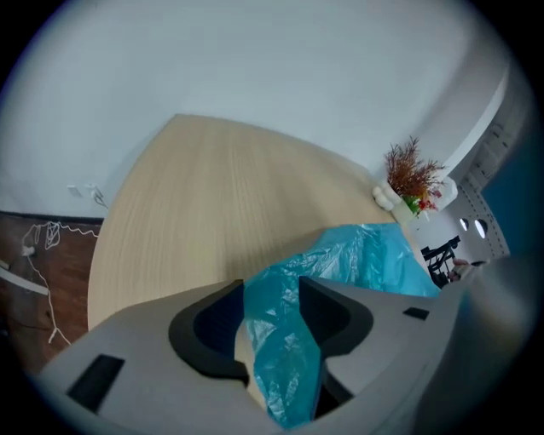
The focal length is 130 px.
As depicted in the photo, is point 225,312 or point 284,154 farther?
point 284,154

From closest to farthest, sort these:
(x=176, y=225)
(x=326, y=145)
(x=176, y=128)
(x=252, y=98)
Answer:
(x=176, y=225), (x=176, y=128), (x=252, y=98), (x=326, y=145)

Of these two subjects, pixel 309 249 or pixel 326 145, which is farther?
pixel 326 145

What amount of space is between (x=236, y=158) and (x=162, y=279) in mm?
258

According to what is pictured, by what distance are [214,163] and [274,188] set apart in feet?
0.434

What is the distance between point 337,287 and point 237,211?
0.539 ft

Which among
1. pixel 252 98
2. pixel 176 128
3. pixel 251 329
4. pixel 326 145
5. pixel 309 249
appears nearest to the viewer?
pixel 251 329

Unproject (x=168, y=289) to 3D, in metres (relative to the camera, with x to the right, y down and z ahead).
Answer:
(-0.111, 0.079, 0.106)

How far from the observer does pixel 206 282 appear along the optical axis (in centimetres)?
12.7

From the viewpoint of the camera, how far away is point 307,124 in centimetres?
44.0

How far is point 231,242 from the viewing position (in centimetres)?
16.4

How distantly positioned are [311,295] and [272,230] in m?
0.128

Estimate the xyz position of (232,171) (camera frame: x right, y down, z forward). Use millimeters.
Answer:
(-78, -91, 239)

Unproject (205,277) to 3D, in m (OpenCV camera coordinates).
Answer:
(-0.076, 0.069, 0.129)

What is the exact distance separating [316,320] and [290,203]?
0.201m

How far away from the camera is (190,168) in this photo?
8.14 inches

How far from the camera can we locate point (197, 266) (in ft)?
0.433

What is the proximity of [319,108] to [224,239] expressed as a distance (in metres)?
0.559

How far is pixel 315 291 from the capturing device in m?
0.072

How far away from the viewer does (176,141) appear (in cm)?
23.6

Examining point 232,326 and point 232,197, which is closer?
point 232,326

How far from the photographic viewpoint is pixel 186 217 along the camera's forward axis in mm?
158

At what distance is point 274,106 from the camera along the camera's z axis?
1.187 ft
